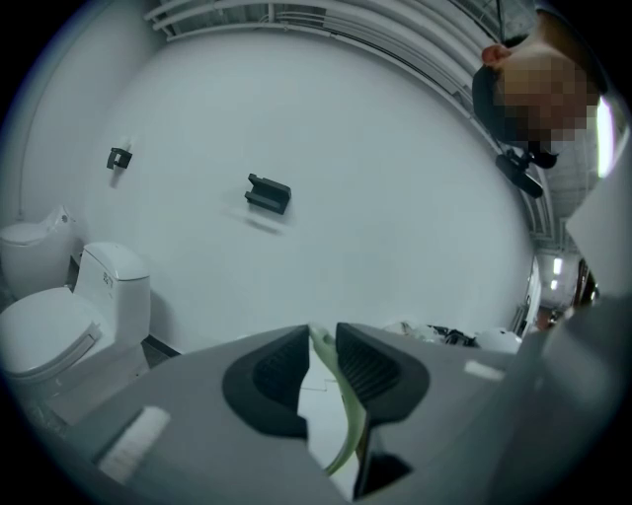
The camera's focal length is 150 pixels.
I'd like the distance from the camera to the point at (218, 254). around 23.6in
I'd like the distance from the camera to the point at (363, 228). around 26.5in
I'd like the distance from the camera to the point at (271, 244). around 24.8in
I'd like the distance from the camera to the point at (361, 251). around 26.8in
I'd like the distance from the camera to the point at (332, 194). around 25.4in
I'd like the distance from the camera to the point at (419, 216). around 27.9in
